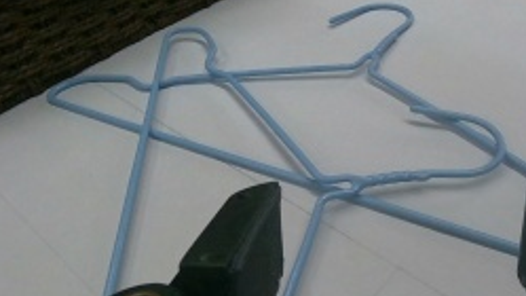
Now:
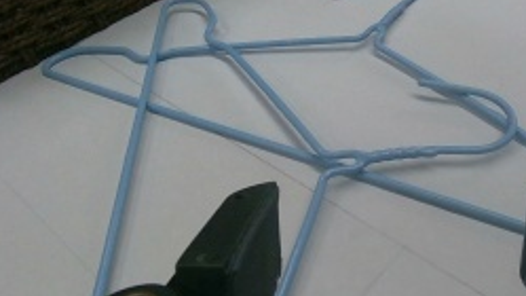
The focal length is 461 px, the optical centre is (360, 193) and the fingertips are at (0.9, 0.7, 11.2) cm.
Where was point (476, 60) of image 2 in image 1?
[466, 86]
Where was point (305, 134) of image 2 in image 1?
[302, 159]
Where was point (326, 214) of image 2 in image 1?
[323, 236]
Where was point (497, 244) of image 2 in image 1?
[488, 264]
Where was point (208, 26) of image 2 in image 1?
[208, 55]
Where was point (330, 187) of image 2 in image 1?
[327, 210]
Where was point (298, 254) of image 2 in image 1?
[297, 275]
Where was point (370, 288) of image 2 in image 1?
out of view
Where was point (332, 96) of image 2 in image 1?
[329, 122]
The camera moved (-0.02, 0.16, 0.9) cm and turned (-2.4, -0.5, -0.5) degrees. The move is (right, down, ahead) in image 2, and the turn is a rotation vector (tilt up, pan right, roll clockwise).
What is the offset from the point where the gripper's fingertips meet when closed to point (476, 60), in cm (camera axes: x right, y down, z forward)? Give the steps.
In image 1: (466, 86)
Lens distortion: small
Corrected for the turn = (466, 86) rotated by (2.4, 0.5, 0.5) degrees = (472, 66)
Disparity in y = 66 - 60 = 6 px, too small to triangulate
Depth by eye ≈ 27.9 cm
Right of the camera = (x - centre x) × depth / focal length = (476 - 360) × 27.9 / 461 = 7.0 cm
Down from the camera = (y - centre y) × depth / focal length = (60 - 193) × 27.9 / 461 = -8.0 cm
Offset = (right, down, depth) - fingertips = (7.0, -8.0, 27.9) - (0.9, 0.7, 11.2) = (6.1, -8.7, 16.7) cm
Is that point where the fingertips would close? no
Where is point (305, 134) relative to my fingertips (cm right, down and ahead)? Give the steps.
In image 1: (302, 159)
Lens distortion: small
Corrected for the turn = (302, 159) rotated by (2.4, 0.5, 0.5) degrees = (306, 139)
Disparity in y = 139 - 134 = 5 px, too small to triangulate
Depth by eye ≈ 23.5 cm
Right of the camera = (x - centre x) × depth / focal length = (305 - 360) × 23.5 / 461 = -2.8 cm
Down from the camera = (y - centre y) × depth / focal length = (134 - 193) × 23.5 / 461 = -3.0 cm
Offset = (right, down, depth) - fingertips = (-2.8, -3.0, 23.5) - (0.9, 0.7, 11.2) = (-3.7, -3.7, 12.3) cm
Is that point where the fingertips would close? no
